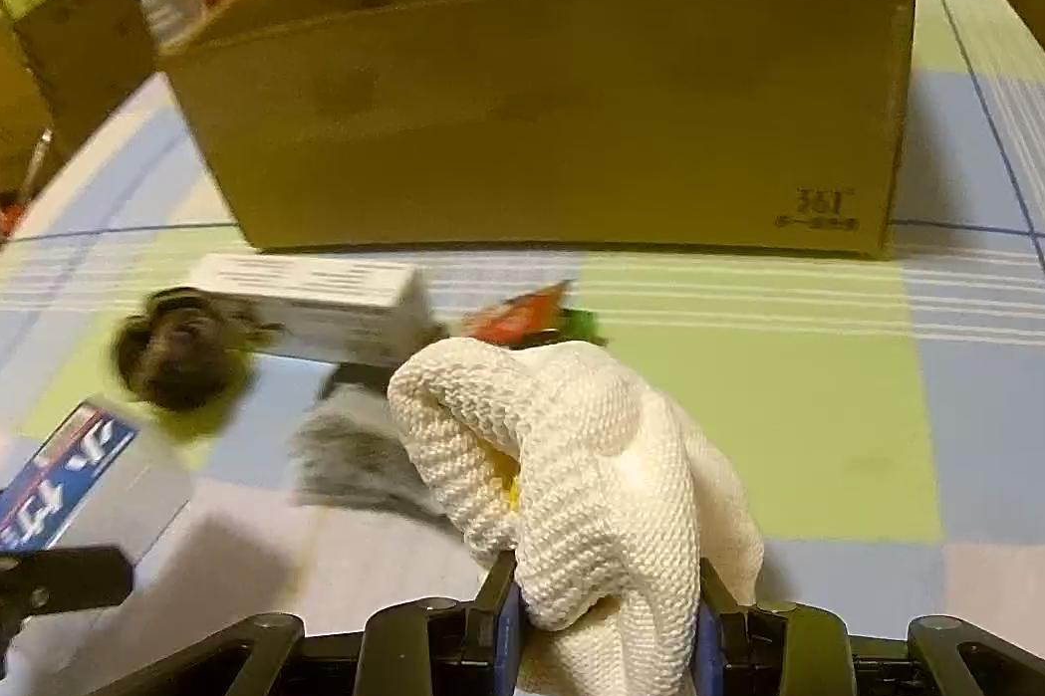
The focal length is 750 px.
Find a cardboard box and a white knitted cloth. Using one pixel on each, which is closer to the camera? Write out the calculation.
Cardboard box: at (656, 59), depth ≈ 26.3 cm
White knitted cloth: at (624, 495), depth ≈ 11.9 cm
Comparison: 11.9 < 26.3
Closer: white knitted cloth
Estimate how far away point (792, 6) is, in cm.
23.6
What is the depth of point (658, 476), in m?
0.121
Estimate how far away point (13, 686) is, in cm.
22.1
